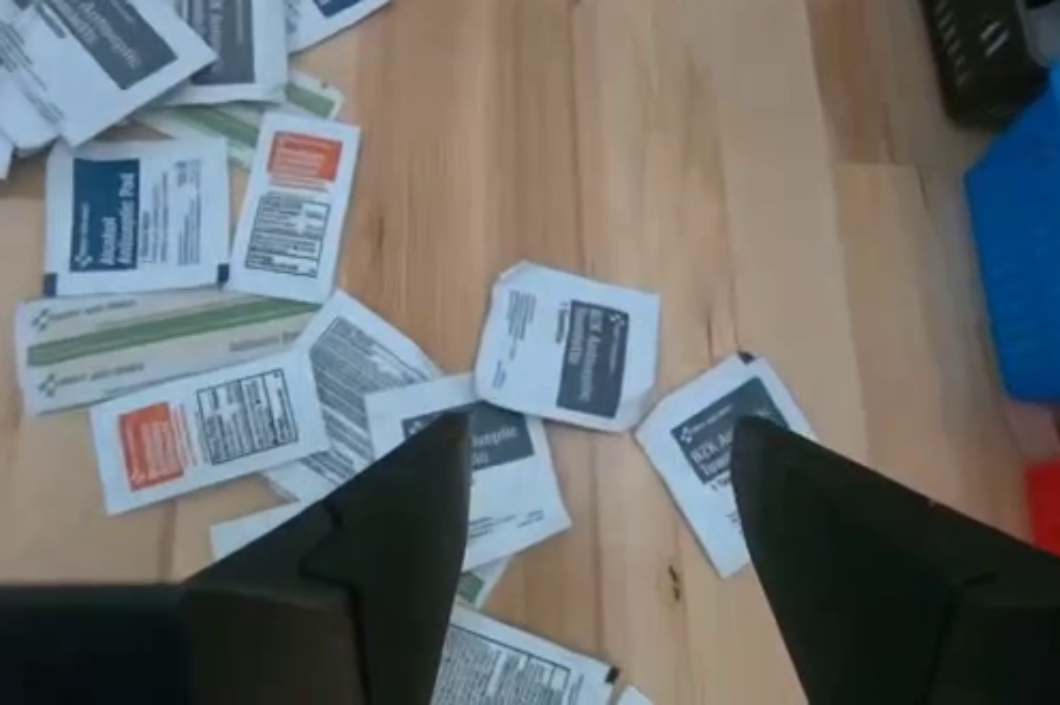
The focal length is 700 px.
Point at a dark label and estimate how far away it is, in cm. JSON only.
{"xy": [595, 323], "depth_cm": 22.8}
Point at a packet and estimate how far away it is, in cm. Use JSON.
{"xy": [139, 204], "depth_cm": 21.2}
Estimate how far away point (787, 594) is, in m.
0.088
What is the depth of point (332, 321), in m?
0.212
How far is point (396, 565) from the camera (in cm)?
6.9
